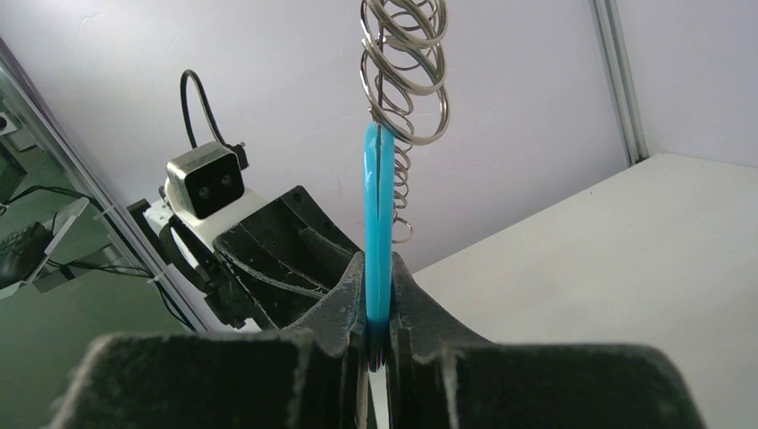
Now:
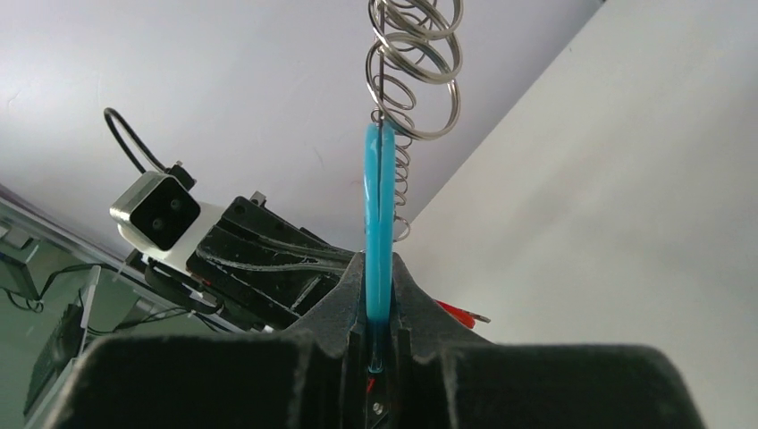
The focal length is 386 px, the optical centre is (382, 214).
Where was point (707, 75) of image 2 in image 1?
[703, 273]
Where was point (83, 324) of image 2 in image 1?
[47, 251]
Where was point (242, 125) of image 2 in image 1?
[285, 130]
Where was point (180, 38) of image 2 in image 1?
[267, 34]
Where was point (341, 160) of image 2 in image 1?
[357, 198]
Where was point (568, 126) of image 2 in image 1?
[571, 260]
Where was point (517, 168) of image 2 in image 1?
[514, 276]
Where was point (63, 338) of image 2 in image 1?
[20, 256]
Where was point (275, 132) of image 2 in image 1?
[311, 149]
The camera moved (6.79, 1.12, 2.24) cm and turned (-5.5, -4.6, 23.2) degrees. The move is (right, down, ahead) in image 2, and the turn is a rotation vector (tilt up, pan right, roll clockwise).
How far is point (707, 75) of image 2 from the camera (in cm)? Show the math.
Match in image 1: (703, 273)
Lens distortion: small
With the camera's turn undone = (703, 273) rotated by (5.5, 4.6, -23.2) degrees = (750, 92)
Parallax in x = 750 − 707 = 43 px
Pixels from centre = 750 − 382 = 368 px
Depth = (focal length × move right − pixels from centre × move ahead) ÷ parallax = (386 × 6.79 − 368 × 2.24) ÷ 43 = (2620.94 − 824.32) ÷ 43 = 1796.62 ÷ 43 = 41.8 cm
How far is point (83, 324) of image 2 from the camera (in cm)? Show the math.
Match in image 1: (47, 251)
Lens distortion: small
With the camera's turn undone = (47, 251) rotated by (5.5, 4.6, -23.2) degrees = (133, 327)
Parallax in x = 133 − 83 = 50 px
Pixels from centre = 133 − 382 = -249 px
Depth = (focal length × move right − pixels from centre × move ahead) ÷ parallax = (386 × 6.79 − (-249) × 2.24) ÷ 50 = (2620.94 − (-557.76)) ÷ 50 = 3178.7 ÷ 50 = 63.6 cm
